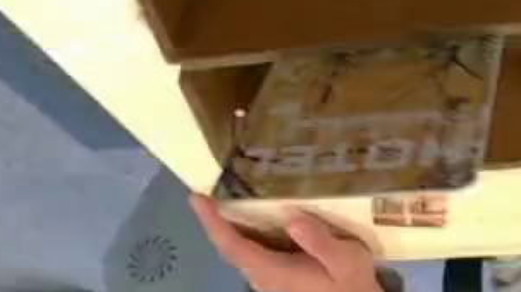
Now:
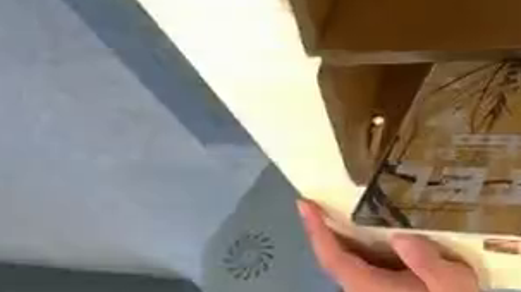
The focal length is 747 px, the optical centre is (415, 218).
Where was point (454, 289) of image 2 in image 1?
[351, 265]
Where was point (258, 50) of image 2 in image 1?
[132, 55]
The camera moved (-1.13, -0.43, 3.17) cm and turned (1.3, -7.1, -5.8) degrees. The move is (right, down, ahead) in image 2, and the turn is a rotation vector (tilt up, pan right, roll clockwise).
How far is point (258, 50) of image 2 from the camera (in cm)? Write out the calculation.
Same point in image 1: (132, 55)
Lens distortion: small
With the camera's turn undone = (132, 55) rotated by (-1.3, 7.1, 5.8) degrees = (251, 56)
Disparity in x = 251 - 258 = -7 px, too small to triangulate
Depth ~ 36.0 cm
